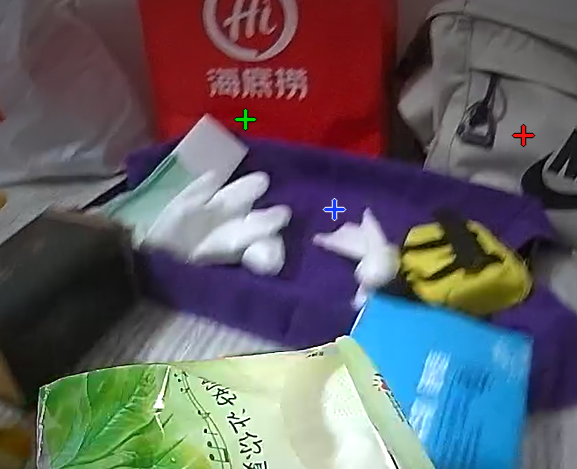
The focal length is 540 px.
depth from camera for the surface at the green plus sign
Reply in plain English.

The photo places the surface at the green plus sign at a depth of 51.3 cm.

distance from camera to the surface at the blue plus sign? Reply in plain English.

The camera sees the surface at the blue plus sign at a depth of 45.5 cm.

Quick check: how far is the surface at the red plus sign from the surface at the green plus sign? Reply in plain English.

Going straight from the surface at the red plus sign to the surface at the green plus sign covers 25.3 cm.

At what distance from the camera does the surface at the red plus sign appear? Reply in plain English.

The scene depth at the surface at the red plus sign is 40.1 cm.

